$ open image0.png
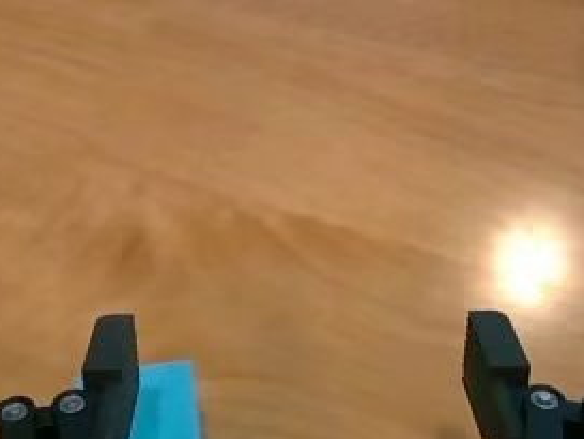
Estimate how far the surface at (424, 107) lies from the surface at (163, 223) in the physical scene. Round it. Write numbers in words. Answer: Eleven centimetres
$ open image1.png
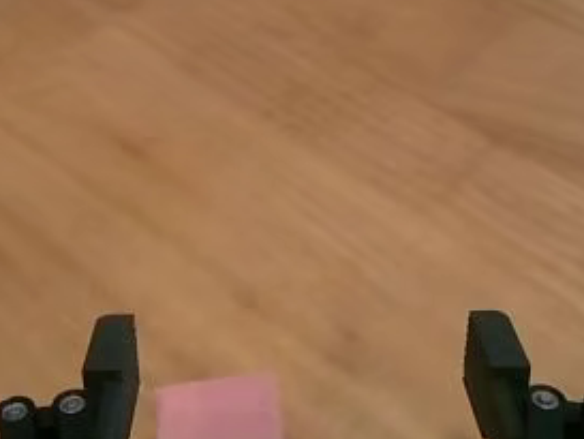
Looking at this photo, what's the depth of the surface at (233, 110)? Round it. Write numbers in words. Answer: Thirty-two centimetres
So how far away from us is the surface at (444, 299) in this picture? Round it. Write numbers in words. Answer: Twenty-seven centimetres
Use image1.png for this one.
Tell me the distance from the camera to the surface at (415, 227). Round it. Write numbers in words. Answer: Twenty-eight centimetres
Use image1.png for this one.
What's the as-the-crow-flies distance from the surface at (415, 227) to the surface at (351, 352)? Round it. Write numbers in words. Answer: Five centimetres
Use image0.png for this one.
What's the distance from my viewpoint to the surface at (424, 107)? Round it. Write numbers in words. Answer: Thirty-one centimetres
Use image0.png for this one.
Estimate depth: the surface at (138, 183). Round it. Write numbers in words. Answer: Twenty-nine centimetres
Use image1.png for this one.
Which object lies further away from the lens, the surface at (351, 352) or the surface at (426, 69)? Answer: The surface at (426, 69)
